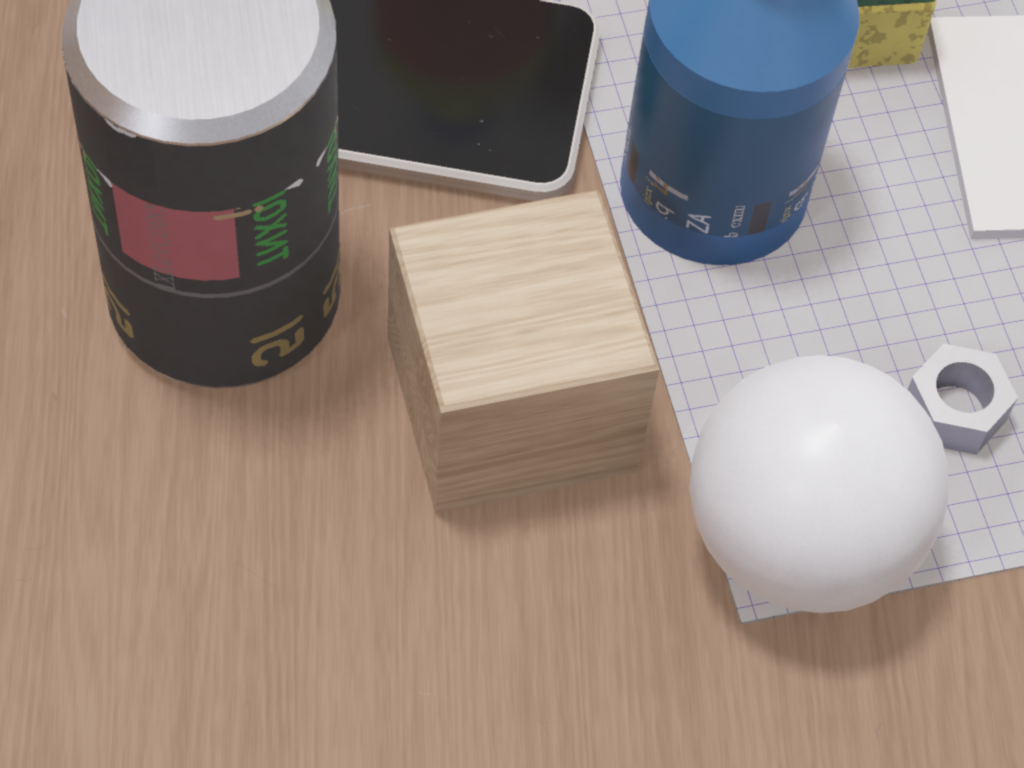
What depth would a depth sensor at the camera report for the can @ <211, 178>?
55.5 cm
Tell me the distance from the viewpoint to the ball @ <819, 484>.
56.7 cm
distance camera the nut @ <973, 379>
65.1 cm
Report the depth value at point <961, 199>.
69.1 cm
How far is the block @ <519, 349> from where the picture was taken?
59.0 cm
What's the camera's distance to point <342, 207>?
67.8 cm
